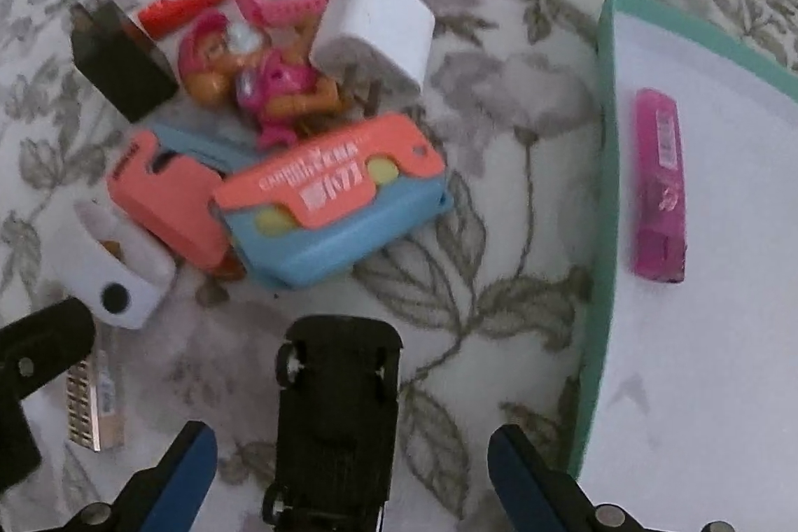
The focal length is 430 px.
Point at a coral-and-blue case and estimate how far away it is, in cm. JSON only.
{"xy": [334, 196], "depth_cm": 12.3}
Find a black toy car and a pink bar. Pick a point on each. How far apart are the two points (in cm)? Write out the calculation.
Black toy car: pixel (334, 434), depth ≈ 11.5 cm
Pink bar: pixel (659, 185), depth ≈ 12.1 cm
Difference in the image plane ≈ 14.1 cm
Depth difference = 12.1 - 11.5 = 0.6 cm
Total distance = √(difference in the image plane² + depth difference²) = √(14.1² + 0.6²) = 14.1 cm
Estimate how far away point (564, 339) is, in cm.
13.4
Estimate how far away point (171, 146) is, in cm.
15.2
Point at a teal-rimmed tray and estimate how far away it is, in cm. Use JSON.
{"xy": [598, 309], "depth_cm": 11.6}
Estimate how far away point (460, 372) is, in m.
0.139
